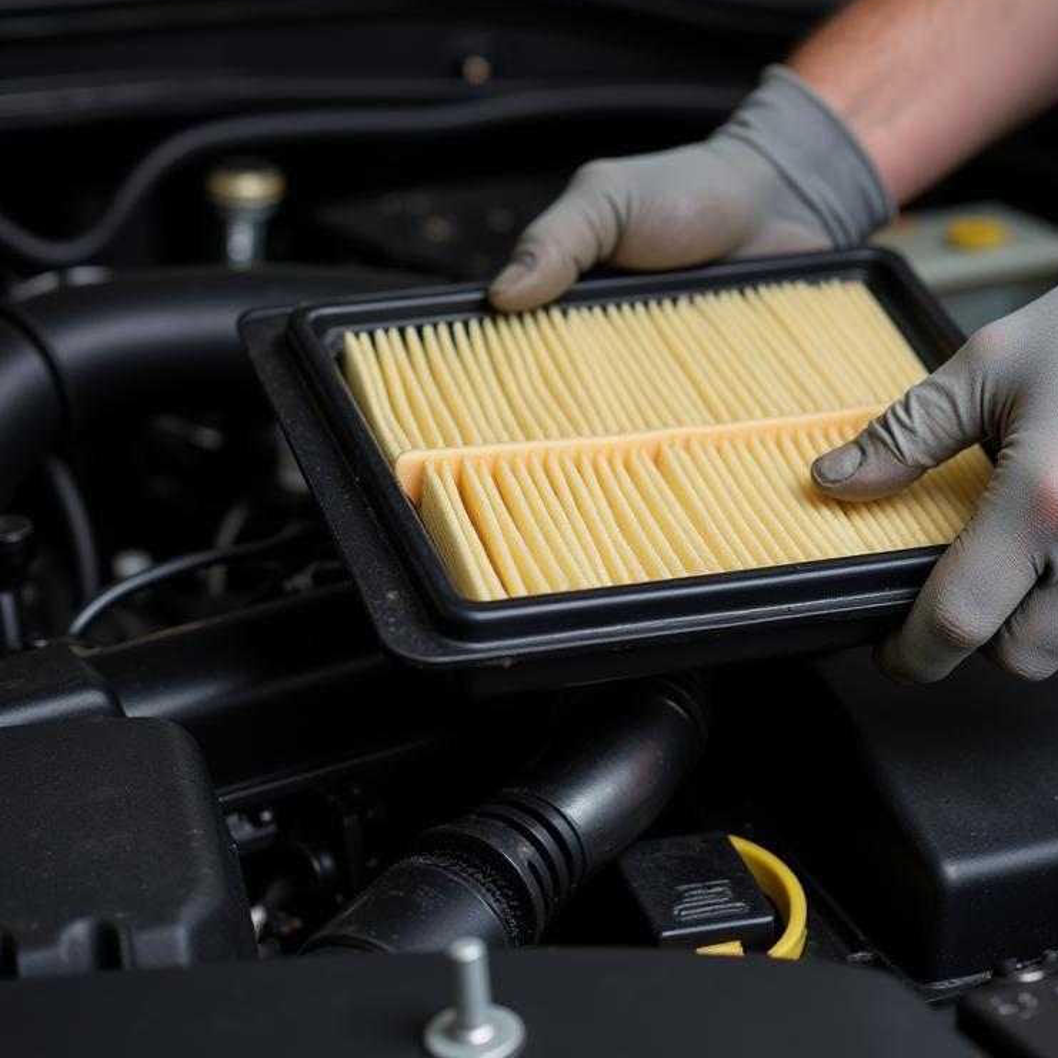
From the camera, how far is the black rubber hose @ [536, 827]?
36.1 inches
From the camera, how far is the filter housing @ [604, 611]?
34.2 inches
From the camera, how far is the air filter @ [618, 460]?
38.5 inches
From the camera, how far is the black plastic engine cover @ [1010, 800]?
37.2 inches
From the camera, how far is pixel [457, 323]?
41.5 inches
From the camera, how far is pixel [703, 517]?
36.9 inches
